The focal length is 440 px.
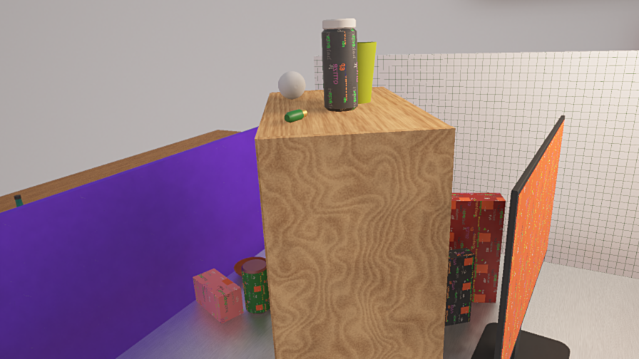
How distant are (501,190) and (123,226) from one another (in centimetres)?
112.2

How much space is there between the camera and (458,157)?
4.714 ft

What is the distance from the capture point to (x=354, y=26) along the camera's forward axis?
0.727 m

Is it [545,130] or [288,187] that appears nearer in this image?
[288,187]

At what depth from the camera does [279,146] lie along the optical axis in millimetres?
591

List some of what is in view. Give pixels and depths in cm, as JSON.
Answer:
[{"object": "can", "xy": [255, 286], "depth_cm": 106.9}, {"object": "bulb", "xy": [292, 85], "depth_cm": 89.3}, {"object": "box", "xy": [218, 295], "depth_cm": 105.4}, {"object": "plug", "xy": [295, 115], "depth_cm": 68.3}]

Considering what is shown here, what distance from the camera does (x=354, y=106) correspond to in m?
0.761

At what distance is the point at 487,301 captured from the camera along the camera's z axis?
1100 mm

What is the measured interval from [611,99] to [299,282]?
3.424ft

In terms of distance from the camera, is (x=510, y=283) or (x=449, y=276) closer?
(x=510, y=283)

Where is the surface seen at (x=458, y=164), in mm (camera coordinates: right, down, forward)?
(455, -50, 1445)

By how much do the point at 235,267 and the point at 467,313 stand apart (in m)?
0.643

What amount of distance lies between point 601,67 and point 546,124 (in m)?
0.198

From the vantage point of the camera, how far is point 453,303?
3.304ft

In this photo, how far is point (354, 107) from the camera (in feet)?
2.498

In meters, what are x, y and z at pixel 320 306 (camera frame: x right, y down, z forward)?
(0.002, 0.195, 0.675)

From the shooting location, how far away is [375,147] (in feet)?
1.970

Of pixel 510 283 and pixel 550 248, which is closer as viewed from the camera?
pixel 510 283
